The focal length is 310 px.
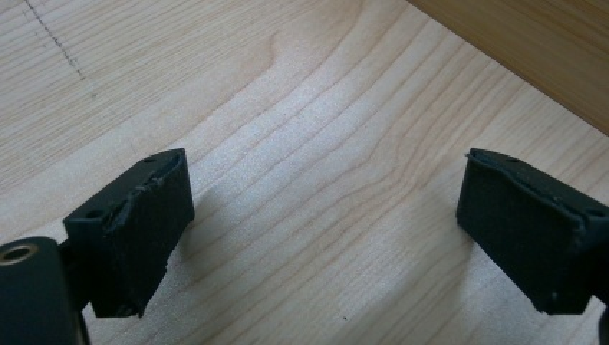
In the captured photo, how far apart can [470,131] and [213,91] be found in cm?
9.6

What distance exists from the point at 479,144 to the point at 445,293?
0.175 ft

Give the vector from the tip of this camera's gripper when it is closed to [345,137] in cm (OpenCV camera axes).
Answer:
(0.5, -1.4, -0.1)

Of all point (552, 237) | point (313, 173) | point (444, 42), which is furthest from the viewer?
point (444, 42)

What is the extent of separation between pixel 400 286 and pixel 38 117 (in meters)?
0.138

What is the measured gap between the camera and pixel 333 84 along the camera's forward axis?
120 mm

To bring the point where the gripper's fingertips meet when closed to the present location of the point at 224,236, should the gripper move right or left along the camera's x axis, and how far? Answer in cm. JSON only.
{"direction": "left", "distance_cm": 3.4}

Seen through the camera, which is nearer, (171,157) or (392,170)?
(171,157)

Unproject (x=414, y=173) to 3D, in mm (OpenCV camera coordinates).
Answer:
(37, 0, 105)

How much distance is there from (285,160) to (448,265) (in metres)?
0.061

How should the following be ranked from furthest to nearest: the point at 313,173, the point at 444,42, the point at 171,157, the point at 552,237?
the point at 444,42
the point at 313,173
the point at 171,157
the point at 552,237

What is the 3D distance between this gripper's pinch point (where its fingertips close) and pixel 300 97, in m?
0.033

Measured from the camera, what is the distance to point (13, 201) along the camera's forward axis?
10.0 centimetres

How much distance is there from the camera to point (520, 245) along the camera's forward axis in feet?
0.229

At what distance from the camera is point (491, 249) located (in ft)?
0.259

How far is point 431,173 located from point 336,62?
5.6cm

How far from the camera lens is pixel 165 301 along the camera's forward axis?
89mm

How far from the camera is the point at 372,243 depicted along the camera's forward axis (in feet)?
0.315

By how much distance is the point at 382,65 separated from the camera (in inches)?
4.85

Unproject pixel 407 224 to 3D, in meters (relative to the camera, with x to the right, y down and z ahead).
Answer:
(0.032, 0.016, 0.098)

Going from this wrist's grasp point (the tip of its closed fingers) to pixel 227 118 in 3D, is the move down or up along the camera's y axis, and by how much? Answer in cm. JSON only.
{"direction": "up", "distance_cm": 2.2}

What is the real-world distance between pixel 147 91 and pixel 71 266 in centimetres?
7.9

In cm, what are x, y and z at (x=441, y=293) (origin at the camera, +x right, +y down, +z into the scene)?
(4.0, 3.5, 9.0)

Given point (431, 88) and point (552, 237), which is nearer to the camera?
point (552, 237)

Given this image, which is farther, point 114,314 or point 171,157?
point 171,157

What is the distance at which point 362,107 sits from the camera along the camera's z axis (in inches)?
4.55

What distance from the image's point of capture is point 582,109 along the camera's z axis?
111 mm
